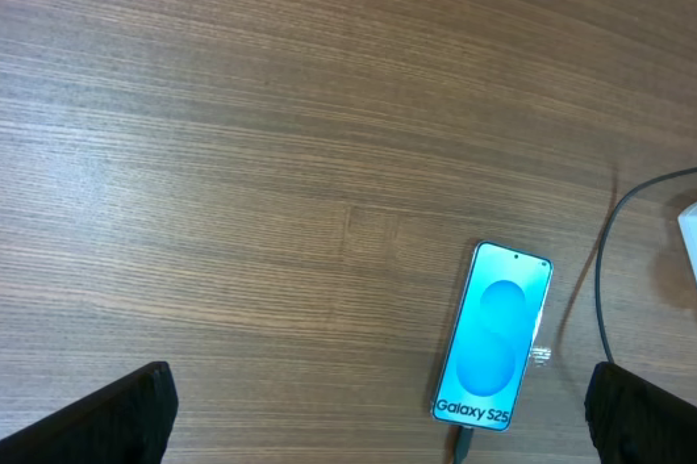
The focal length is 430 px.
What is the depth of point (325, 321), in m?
0.32
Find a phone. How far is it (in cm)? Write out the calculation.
Location: (506, 287)
Opposite edges: (468, 425), (516, 252)
Size in the image = √((516 − 468)² + (425 − 252)²) = 180 px
Physical size ≈ 14.4 cm
Distance = focal length × physical size ÷ size in the image = 430 × 14.4 ÷ 180 = 34.4 cm
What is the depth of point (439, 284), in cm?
33.8
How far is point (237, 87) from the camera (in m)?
0.30
